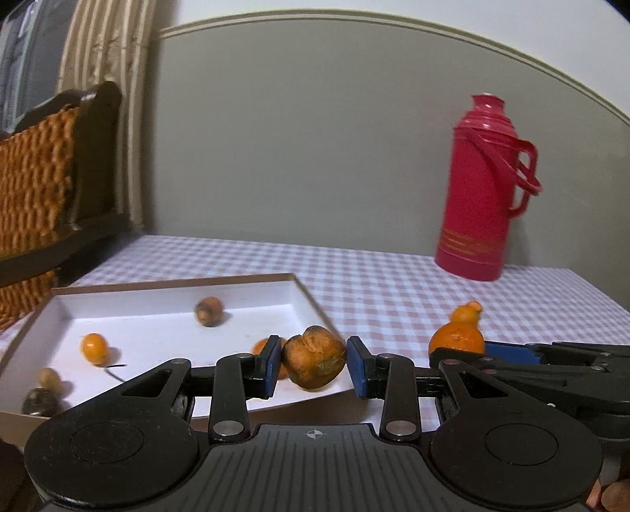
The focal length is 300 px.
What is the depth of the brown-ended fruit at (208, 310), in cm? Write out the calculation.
Real span ≈ 3.5 cm
Edge pixels: (205, 297), (213, 327)
Span in the image = √((213 − 205)² + (327 − 297)²) = 31 px
Distance from the camera = focal length × real span ÷ span in the image = 300 × 3.5 ÷ 31 = 33.9 cm
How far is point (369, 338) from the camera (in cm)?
32.9
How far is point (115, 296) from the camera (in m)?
0.297
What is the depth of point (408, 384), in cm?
8.2
